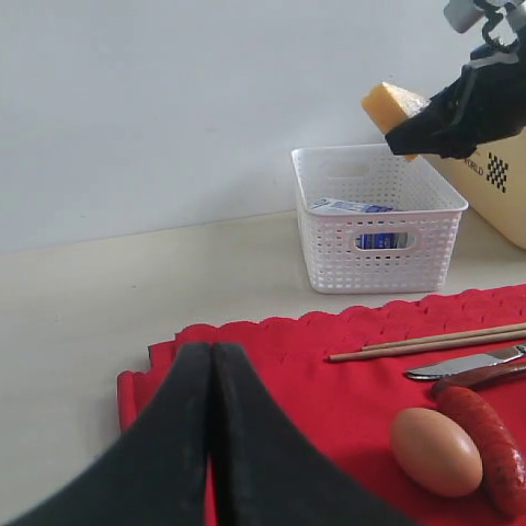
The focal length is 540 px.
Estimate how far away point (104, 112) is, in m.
0.65
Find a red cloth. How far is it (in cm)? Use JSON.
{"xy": [342, 404], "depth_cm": 39.9}
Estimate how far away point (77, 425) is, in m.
0.41
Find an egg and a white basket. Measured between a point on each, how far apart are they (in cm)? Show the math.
Egg: at (433, 448), depth ≈ 31.9 cm
White basket: at (364, 174), depth ≈ 73.0 cm
Difference across the image ≈ 22.3 cm
Depth difference = 73.0 - 31.9 = 41.1 cm
Total distance = √(difference across the image² + depth difference²) = √(22.3² + 41.1²) = 46.8 cm
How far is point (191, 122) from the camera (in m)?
0.68
